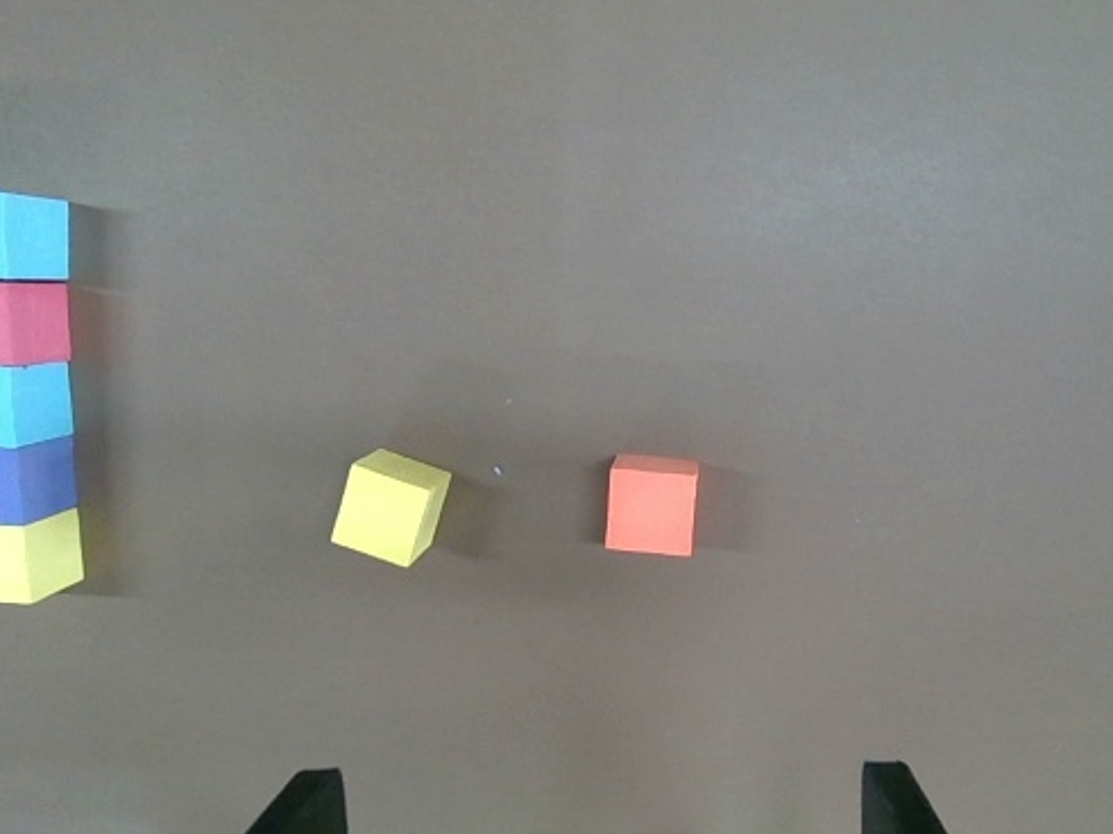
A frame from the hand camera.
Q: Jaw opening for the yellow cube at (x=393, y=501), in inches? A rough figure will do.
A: 3 in.
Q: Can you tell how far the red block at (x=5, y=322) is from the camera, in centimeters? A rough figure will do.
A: 62 cm.
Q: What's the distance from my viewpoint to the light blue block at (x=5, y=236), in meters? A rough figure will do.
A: 0.61 m.
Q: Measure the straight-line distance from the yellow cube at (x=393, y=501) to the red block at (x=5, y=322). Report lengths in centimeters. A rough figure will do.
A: 30 cm.
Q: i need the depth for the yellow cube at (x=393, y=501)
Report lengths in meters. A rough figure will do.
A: 0.63 m.
